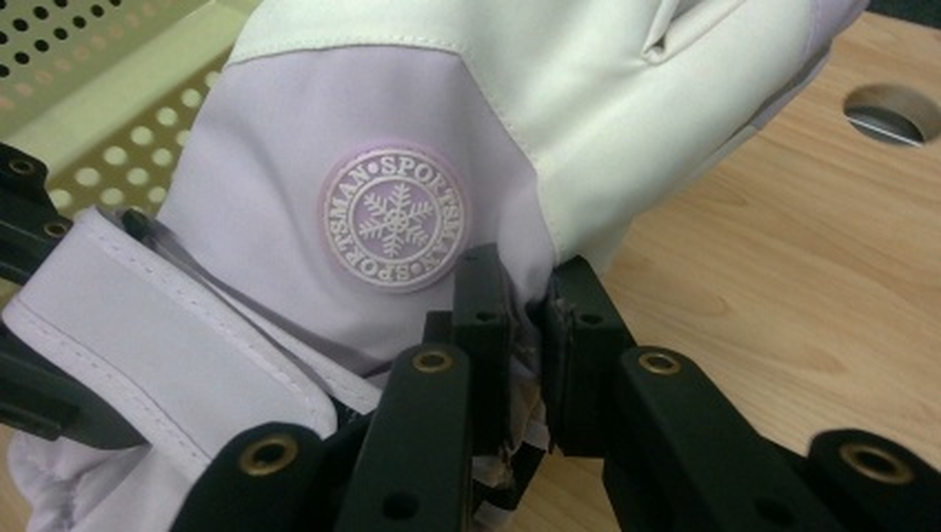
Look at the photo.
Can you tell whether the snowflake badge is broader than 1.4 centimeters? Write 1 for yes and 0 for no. 1
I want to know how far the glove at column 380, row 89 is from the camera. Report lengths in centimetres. 8.7
